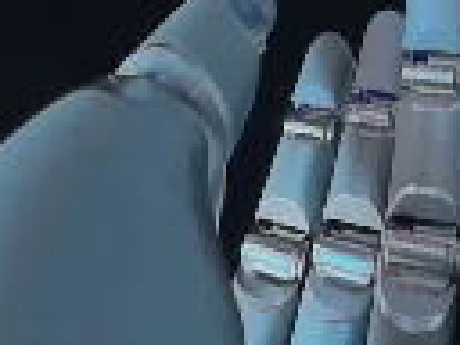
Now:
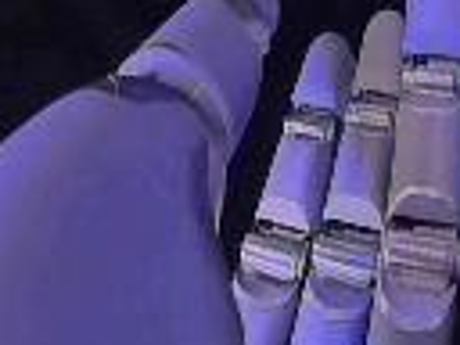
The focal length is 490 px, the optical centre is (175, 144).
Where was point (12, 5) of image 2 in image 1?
out of view
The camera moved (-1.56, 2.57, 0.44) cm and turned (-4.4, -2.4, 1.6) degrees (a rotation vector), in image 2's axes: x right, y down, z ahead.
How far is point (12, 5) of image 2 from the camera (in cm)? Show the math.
Match in image 1: out of view, so can't triangulate
Estimated depth ≈ 68.3 cm
